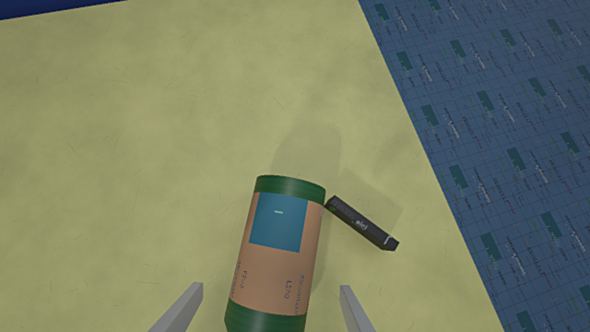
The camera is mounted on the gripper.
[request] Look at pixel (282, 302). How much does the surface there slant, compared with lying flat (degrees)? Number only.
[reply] 16
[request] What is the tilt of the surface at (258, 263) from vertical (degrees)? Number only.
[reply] 65
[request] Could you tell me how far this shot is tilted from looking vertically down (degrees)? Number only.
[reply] 16
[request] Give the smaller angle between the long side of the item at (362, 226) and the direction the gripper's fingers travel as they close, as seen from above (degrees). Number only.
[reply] 35
